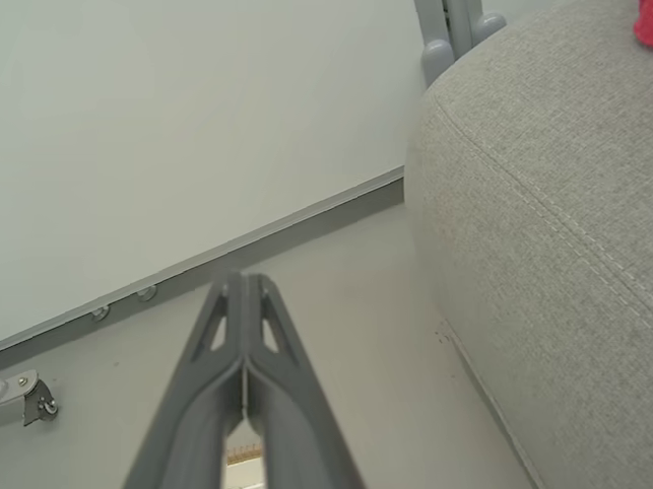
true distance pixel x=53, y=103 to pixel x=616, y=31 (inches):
23
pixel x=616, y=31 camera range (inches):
13
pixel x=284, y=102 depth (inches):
27
